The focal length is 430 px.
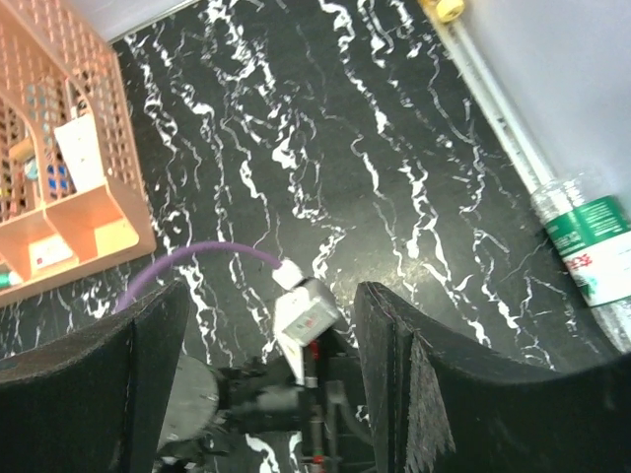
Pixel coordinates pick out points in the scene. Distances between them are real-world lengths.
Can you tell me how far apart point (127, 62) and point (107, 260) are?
0.301 meters

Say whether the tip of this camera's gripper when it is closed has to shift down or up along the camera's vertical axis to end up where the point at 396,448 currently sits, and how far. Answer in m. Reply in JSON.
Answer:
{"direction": "down", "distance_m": 0.030}

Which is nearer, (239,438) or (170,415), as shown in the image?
(170,415)

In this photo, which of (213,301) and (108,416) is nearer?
(108,416)

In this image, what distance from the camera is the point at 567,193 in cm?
42.4

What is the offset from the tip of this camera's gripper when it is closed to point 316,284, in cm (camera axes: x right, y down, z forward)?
(1.7, 1.8, 18.1)

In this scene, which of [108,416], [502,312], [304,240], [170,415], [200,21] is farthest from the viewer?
[200,21]

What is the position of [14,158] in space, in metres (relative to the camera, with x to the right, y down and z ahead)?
(-0.412, -0.107, 0.560)

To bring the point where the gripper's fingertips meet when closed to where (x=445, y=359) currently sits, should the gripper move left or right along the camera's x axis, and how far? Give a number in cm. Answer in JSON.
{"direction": "right", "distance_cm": 4.0}

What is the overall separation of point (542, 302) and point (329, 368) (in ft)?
0.757

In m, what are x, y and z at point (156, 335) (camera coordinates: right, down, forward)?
(-0.043, 0.027, 0.112)

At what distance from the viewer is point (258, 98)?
559 millimetres

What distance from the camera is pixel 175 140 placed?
564 mm

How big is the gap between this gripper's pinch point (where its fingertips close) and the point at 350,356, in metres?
0.294

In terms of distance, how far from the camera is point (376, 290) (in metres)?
0.132

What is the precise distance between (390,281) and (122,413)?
0.407 m

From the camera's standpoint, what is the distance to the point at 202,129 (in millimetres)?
562

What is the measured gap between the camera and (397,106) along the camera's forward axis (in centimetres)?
52.5

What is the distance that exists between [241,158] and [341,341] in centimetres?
26.8

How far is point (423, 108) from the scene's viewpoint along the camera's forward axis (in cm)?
51.9

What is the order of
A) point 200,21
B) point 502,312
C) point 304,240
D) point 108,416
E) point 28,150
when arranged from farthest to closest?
point 200,21 > point 28,150 > point 304,240 > point 502,312 > point 108,416

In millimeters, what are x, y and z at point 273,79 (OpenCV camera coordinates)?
(-56, -207, 563)

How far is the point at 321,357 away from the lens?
0.380 meters

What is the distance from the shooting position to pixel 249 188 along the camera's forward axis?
0.530 meters

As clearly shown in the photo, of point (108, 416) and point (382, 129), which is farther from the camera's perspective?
point (382, 129)

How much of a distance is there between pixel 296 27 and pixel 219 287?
362 millimetres

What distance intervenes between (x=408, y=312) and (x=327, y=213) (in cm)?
39.8
